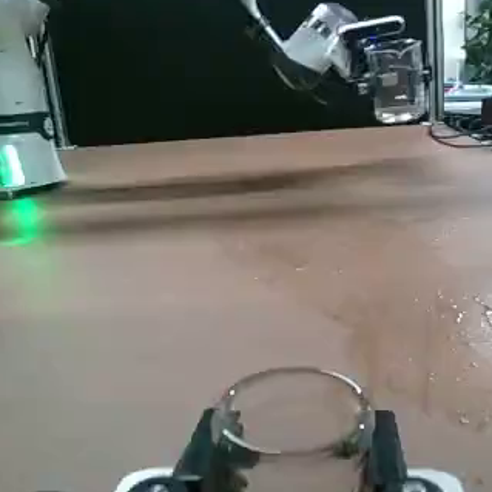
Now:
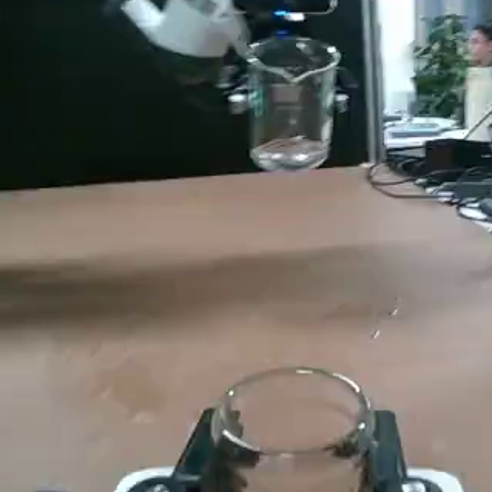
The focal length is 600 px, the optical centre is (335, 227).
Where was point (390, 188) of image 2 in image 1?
[450, 140]
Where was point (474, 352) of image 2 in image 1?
out of view
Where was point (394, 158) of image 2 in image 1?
[451, 116]
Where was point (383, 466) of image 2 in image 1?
on the gripper
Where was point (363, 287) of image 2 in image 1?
[437, 205]
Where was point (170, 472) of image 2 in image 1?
on the gripper
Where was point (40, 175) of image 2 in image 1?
[139, 131]
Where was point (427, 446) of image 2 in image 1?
out of view
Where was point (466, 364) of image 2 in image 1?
out of view
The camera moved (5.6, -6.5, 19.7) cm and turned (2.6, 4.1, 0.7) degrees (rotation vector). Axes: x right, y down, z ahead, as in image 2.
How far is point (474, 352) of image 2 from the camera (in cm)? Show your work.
Same point in image 1: out of view, so can't triangulate
Depth by eye ≈ 51.9 cm
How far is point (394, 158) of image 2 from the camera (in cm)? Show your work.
Same point in image 1: (451, 116)
Lens distortion: small
Without the rotation = (451, 116) rotated by (-2.6, -4.1, -0.7) degrees = (405, 144)
Shift in y = 144 - 158 = -14 px
Pixels from centre = 144 - 227 = -83 px
Depth = (focal length · move down - pixels from centre · move ahead) / shift = (600 · (-6.5) - (-83) · 19.7) / (-14) = (-3900 - (-1635.1)) / (-14) = -2264.9 / (-14) = 161.8 cm
